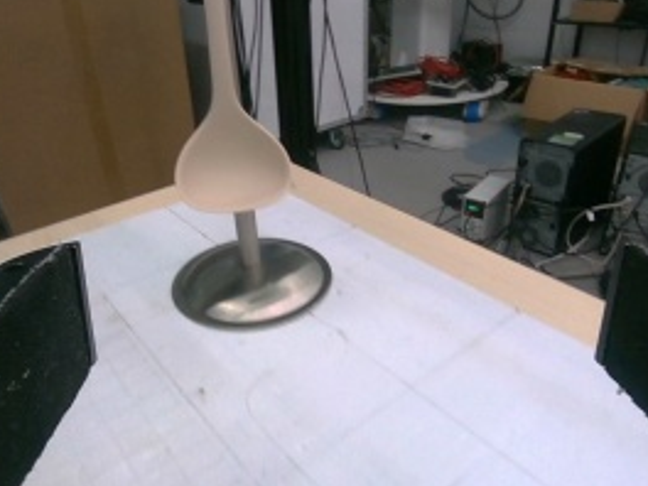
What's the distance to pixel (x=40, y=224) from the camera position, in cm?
It's roughly 182.6 cm from the lens.
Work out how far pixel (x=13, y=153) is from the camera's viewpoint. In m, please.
It's roughly 1.691 m from the lens.
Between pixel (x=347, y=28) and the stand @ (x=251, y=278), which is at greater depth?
Pixel (x=347, y=28), it's more distant.
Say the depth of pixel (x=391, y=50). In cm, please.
Approximately 315.6 cm.
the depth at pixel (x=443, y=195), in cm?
Close to 214.0 cm.
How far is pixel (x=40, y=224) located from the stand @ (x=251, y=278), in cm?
Straight line: 164.1 cm.
